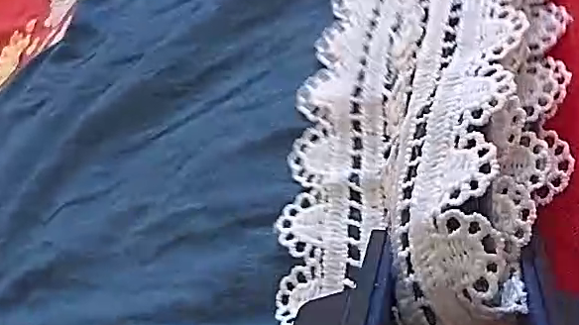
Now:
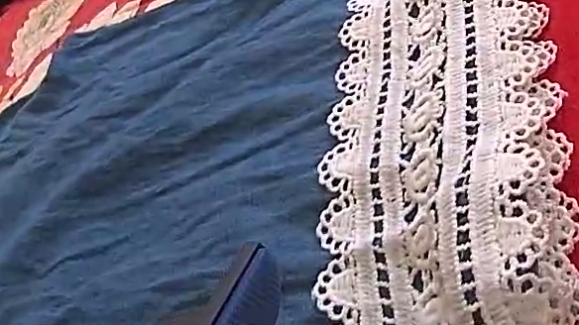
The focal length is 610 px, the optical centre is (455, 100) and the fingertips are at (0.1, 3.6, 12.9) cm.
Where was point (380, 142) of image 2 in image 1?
[365, 70]
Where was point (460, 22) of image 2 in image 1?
out of view
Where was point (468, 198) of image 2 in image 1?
[426, 129]
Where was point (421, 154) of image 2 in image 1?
[401, 81]
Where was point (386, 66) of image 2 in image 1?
out of view
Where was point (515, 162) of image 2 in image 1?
[483, 86]
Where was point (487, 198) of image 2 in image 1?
[444, 128]
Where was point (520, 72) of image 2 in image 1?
out of view
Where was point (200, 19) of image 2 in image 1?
out of view
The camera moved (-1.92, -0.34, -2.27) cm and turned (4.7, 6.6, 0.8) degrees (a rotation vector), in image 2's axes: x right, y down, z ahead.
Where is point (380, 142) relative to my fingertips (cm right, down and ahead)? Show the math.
Same point in image 1: (365, 70)
Lens distortion: small
With the camera's turn undone = (365, 70) rotated by (-4.7, -6.6, -0.8) degrees = (292, 122)
Shift in x = 292 - 380 = -88 px
Pixels from centre = 292 - 455 = -163 px
Depth = (focal length * move right - pixels from centre * move ahead) / shift = (610 * (-1.92) - (-163) * (-2.27)) / (-88) = (-1171.2 - 370.01) / (-88) = -1541.21 / (-88) = 17.5 cm
Right of the camera = (x - centre x) * depth / focal length = (380 - 455) * 17.5 / 610 = -2.2 cm
Down from the camera = (y - centre y) * depth / focal length = (142 - 100) * 17.5 / 610 = 1.2 cm
From the fingertips = (right, down, depth) - fingertips = (-2.2, 1.2, 17.5) - (0.1, 3.6, 12.9) = (-2.3, -2.4, 4.6) cm
Between the fingers? no
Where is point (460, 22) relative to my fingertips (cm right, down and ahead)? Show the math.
Same point in image 1: out of view, so can't triangulate
Depth ~ 18.7 cm
Right of the camera = (x - centre x) * depth / focal length = (460 - 455) * 18.7 / 610 = 0.2 cm
Down from the camera = (y - centre y) * depth / focal length = (22 - 100) * 18.7 / 610 = -2.4 cm
From the fingertips = (right, down, depth) - fingertips = (0.2, -2.4, 18.7) - (0.1, 3.6, 12.9) = (0.1, -6.0, 5.8) cm
Between the fingers? no
